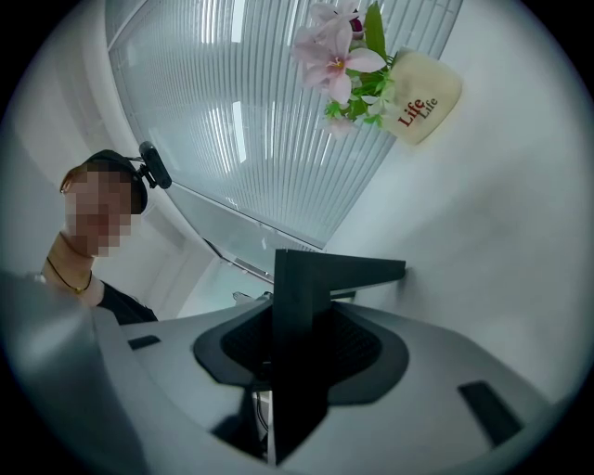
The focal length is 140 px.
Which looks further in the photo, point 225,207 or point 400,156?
point 225,207

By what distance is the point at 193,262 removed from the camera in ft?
8.218

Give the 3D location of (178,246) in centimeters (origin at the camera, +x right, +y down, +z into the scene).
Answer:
(-257.8, 24.2, 247.6)

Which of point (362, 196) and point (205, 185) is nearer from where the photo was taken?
point (362, 196)

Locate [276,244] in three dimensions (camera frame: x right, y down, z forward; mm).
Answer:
(-145, 61, 899)

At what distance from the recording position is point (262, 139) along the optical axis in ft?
1.289

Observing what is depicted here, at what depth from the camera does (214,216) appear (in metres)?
0.971

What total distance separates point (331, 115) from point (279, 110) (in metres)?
0.263

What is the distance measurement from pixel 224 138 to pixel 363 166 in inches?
19.50

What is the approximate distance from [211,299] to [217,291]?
0.628 ft

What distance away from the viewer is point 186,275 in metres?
2.370

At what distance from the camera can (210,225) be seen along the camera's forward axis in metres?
1.198

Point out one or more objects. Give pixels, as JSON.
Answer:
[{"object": "cream pot", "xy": [422, 108]}]

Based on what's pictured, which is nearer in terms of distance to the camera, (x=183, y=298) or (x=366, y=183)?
(x=366, y=183)

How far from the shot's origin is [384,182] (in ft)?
0.830

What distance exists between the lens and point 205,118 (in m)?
0.371

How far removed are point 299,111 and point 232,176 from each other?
1.374ft

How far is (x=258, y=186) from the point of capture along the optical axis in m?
0.567
